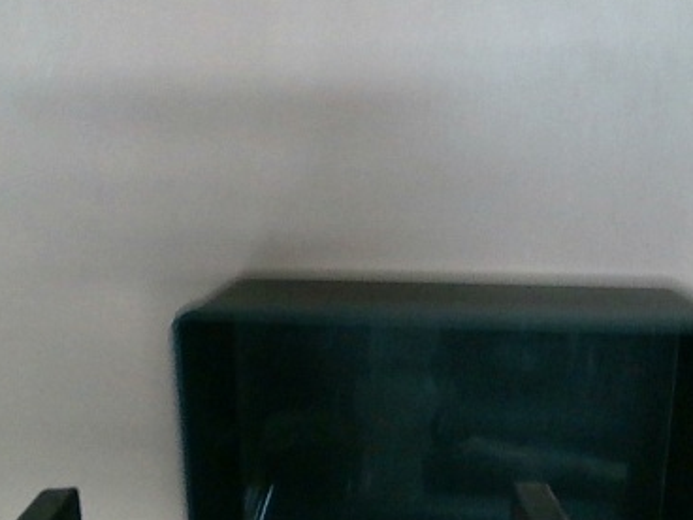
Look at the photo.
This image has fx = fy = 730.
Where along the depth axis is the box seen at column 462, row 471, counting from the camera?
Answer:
0.508 metres
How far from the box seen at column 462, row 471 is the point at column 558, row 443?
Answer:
0.068 metres
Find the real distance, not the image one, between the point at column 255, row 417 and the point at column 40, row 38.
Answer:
0.297 metres
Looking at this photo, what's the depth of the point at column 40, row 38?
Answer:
0.481 metres
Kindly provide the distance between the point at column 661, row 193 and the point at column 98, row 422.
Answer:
0.430 metres
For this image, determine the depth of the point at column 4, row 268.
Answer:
0.528 metres
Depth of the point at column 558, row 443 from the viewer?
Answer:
0.495 metres
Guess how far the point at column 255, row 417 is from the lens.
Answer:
0.518 metres
